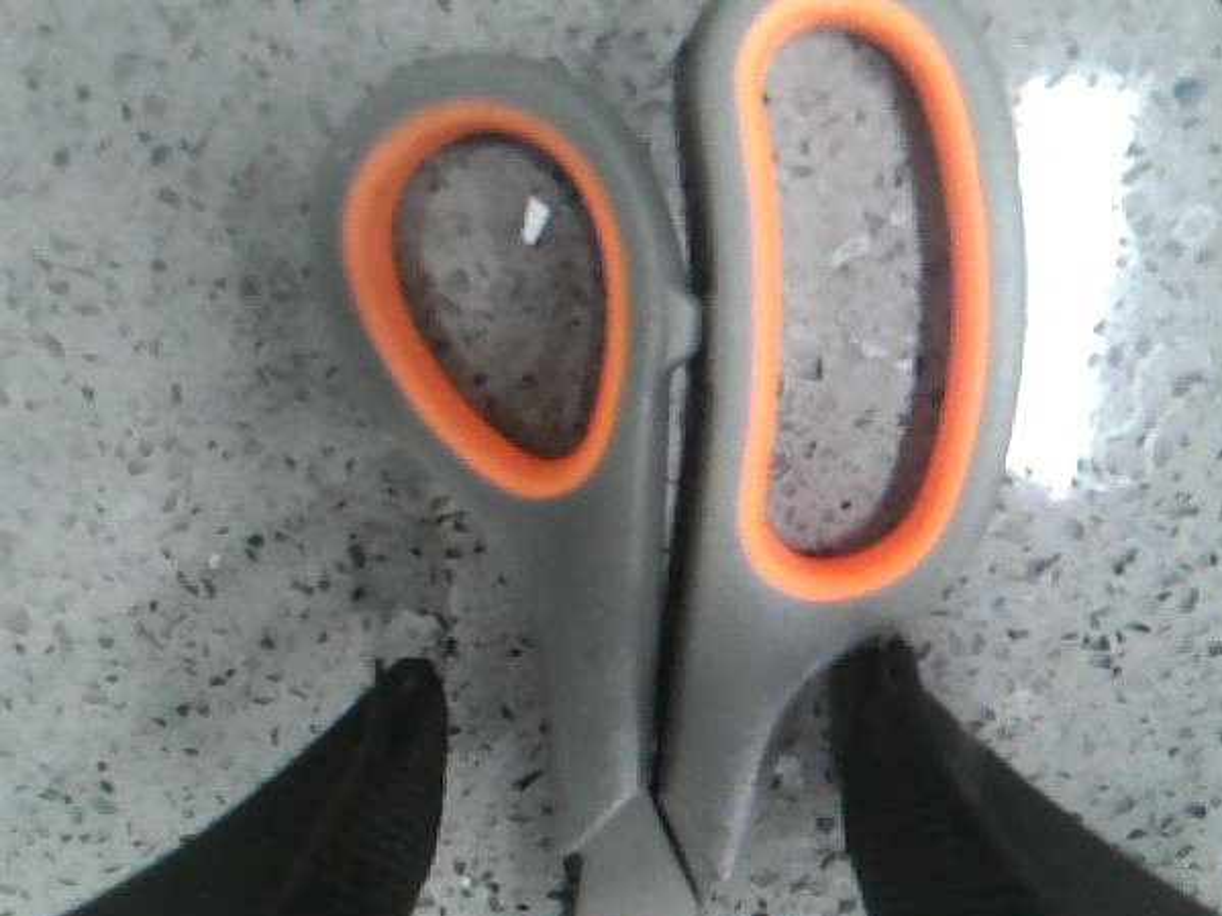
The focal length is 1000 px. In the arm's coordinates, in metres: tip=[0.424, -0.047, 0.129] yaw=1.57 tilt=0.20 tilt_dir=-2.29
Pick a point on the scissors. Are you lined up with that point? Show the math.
Scissors: at (674, 668)
Where the gripper would land: (652, 725)
Gap right in the image ≈ 0.002 m
Gap up in the image ≈ 0.007 m
Image right, in the arm's axes = (cos(yaw), sin(yaw)) = (cos(1.57), sin(1.57)) = (0.001, 1.000)
Image up, in the arm's axes = (-sin(yaw), cos(yaw)) = (-1.000, 0.001)
Move = gap right × image right + gap up × image up = 0.002 × (0.001, 1.000) + 0.007 × (-1.000, 0.001) = (-0.007, 0.002) m
New position = tip + move = (0.424, -0.047) + (-0.007, 0.002) = (0.417, -0.045) m
Distance to move = √((-0.007)² + 0.002²) = 0.007 m
Lined up (within 0.02 m)? 0.007 < 0.02, so yes
